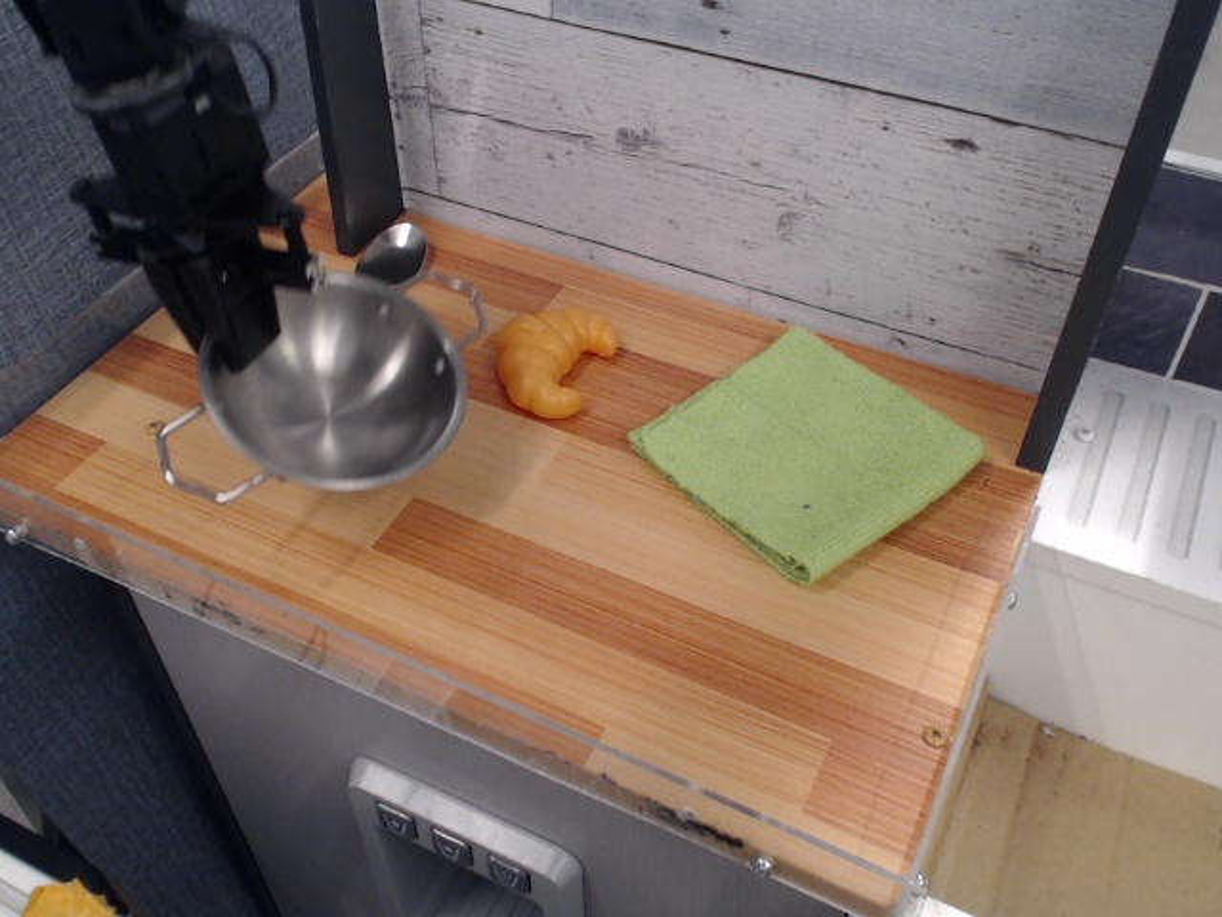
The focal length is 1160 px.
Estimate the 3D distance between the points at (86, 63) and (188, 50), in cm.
3.9
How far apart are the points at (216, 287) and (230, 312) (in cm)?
1.0
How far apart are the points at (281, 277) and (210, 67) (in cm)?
7.2
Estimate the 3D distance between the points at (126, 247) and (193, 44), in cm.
8.1
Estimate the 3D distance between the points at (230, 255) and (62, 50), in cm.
8.1
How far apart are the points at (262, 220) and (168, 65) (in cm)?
5.6
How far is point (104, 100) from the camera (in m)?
0.36
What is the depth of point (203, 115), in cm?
39.0
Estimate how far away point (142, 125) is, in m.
0.37
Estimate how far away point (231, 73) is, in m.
0.40
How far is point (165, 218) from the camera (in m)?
0.40
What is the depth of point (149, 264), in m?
0.41
